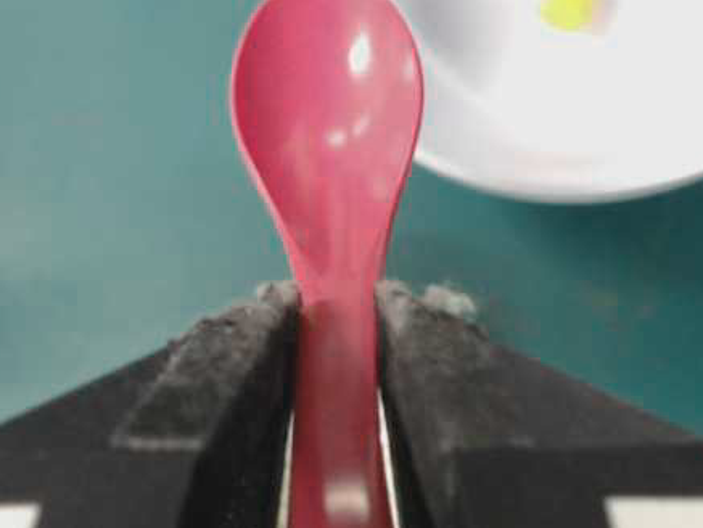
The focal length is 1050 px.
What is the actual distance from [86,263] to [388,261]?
0.102 metres

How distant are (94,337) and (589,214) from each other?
159mm

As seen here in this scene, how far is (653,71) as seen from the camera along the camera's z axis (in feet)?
0.982

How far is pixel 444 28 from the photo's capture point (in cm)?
30.7

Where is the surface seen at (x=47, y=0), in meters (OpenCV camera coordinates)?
(-0.111, -0.096, 0.382)

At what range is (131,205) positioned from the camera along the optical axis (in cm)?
34.7

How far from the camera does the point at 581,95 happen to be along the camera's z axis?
0.302m

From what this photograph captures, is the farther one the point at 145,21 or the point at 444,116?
the point at 145,21

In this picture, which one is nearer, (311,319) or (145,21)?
(311,319)

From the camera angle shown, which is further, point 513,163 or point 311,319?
point 513,163

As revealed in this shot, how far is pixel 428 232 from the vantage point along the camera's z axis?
0.319 metres

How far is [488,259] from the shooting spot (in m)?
0.312

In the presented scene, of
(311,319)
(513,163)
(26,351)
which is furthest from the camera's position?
(26,351)

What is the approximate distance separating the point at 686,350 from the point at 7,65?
0.828 feet

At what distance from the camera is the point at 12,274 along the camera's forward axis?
1.144ft

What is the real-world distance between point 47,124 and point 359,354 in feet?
0.780

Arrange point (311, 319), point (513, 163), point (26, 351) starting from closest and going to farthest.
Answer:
point (311, 319) → point (513, 163) → point (26, 351)

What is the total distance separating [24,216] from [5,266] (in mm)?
18

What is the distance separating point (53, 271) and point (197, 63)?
85 millimetres

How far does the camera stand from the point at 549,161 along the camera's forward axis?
0.277 m

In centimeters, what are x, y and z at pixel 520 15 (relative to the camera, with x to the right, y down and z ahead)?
(5.0, -7.4, 31.3)

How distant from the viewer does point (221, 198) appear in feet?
1.115

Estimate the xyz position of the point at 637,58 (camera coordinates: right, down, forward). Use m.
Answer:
(0.083, -0.059, 0.303)
